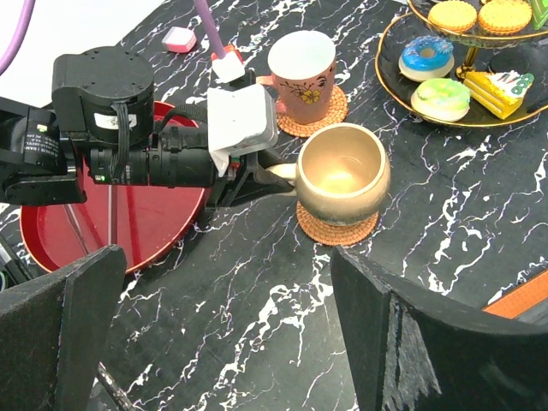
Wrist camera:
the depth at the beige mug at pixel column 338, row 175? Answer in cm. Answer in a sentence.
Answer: From the lens, the beige mug at pixel column 338, row 175 is about 42.7 cm away.
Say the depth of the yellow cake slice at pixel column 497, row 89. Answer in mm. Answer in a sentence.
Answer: Looking through the camera, the yellow cake slice at pixel column 497, row 89 is about 451 mm away.
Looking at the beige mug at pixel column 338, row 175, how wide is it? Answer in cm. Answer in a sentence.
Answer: The real width of the beige mug at pixel column 338, row 175 is roughly 9.9 cm.
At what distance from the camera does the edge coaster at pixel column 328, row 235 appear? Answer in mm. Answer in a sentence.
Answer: Seen from the camera, the edge coaster at pixel column 328, row 235 lies at a depth of 451 mm.
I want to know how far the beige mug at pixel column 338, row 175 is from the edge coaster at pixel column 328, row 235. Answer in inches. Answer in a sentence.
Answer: In the real scene, the beige mug at pixel column 338, row 175 and the edge coaster at pixel column 328, row 235 are separated by 2.9 in, point to point.
